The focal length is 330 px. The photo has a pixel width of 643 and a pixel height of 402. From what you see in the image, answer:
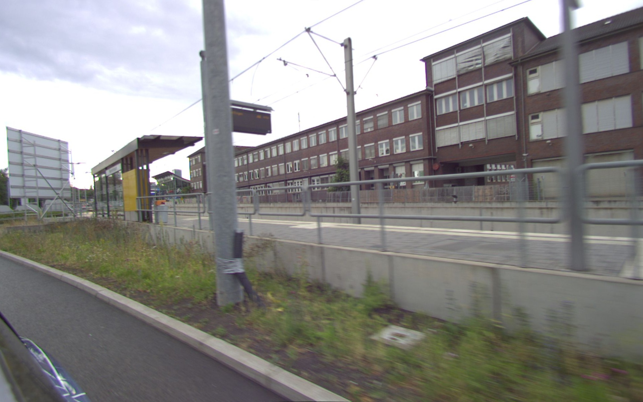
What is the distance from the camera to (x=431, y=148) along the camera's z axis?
136 ft

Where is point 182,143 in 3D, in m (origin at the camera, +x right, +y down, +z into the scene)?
(-5.40, -2.18, 13.43)

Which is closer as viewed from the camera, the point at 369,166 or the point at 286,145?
the point at 369,166

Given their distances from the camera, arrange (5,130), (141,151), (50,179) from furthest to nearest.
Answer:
(50,179) > (5,130) > (141,151)

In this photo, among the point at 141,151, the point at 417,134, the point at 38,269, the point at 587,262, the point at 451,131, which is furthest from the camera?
the point at 417,134

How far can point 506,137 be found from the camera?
3515 centimetres

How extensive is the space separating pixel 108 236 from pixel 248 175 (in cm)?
6865

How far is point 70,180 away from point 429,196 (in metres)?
32.3

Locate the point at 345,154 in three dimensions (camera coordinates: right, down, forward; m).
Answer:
(4.58, -6.93, 52.82)

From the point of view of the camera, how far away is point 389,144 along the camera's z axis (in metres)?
45.6

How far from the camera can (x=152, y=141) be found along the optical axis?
41.7 ft

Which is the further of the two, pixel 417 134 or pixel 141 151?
pixel 417 134

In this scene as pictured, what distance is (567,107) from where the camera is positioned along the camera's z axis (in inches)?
114

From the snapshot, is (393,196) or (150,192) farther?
(393,196)

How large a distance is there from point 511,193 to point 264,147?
52.6 meters

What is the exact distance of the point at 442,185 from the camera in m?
41.2

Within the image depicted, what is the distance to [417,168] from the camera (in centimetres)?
4264

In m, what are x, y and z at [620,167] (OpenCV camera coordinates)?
(25.60, -2.67, 28.13)

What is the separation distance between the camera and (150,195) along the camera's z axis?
12.8m

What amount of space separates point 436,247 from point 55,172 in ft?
64.8

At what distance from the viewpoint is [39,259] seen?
8.93m

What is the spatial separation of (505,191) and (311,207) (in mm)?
31635

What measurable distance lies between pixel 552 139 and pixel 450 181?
13494 millimetres
